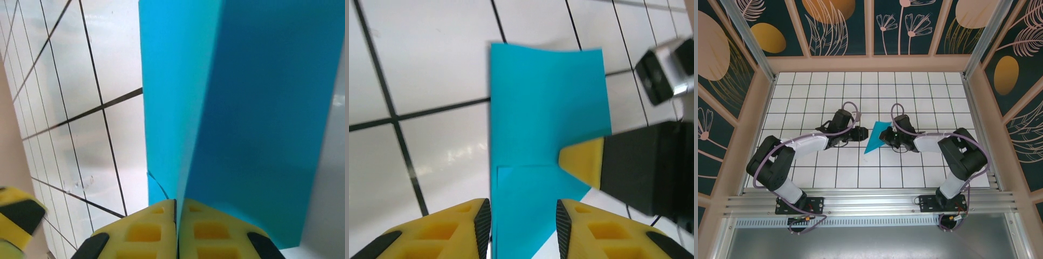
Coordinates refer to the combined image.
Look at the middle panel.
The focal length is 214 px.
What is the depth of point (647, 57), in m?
0.168
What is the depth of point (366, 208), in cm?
11.9
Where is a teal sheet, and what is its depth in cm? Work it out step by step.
Position in the image: (543, 113)
Opposite edges: (550, 51), (550, 235)
Apparent size = 235 - 51 = 184 px
Physical size ~ 16.6 cm
Distance = focal length * physical size / apparent size = 214 * 16.6 / 184 = 19.3 cm
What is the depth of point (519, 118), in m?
0.179
